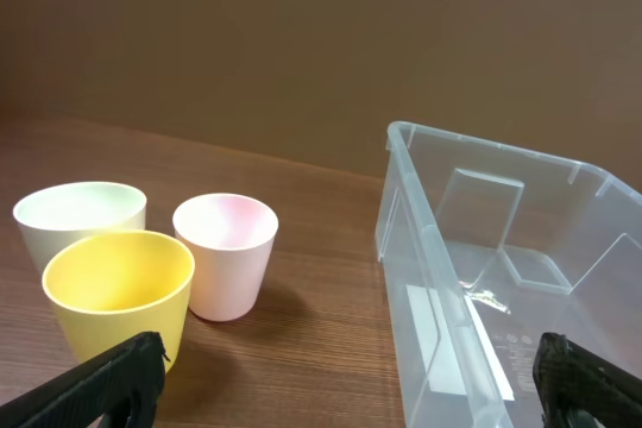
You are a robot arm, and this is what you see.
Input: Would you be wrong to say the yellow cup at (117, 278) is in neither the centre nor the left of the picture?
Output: yes
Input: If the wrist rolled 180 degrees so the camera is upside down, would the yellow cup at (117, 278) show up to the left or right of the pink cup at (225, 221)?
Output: right
